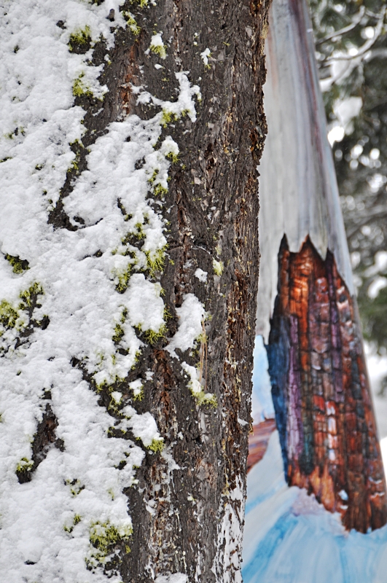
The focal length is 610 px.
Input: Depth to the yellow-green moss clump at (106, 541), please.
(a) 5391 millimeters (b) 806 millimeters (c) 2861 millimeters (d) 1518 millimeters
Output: (b)
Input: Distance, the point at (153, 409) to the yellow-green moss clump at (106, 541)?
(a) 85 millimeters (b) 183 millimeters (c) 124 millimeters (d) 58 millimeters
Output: (b)
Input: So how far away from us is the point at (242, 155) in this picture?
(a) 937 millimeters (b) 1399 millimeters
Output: (a)
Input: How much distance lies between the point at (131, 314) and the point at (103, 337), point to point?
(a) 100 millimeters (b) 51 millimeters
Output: (b)
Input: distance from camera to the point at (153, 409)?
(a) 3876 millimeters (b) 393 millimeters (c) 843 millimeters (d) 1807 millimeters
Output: (c)
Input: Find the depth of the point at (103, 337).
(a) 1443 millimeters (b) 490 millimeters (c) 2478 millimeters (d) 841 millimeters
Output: (d)
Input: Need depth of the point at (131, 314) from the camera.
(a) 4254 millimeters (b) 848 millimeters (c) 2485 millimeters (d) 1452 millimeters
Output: (b)
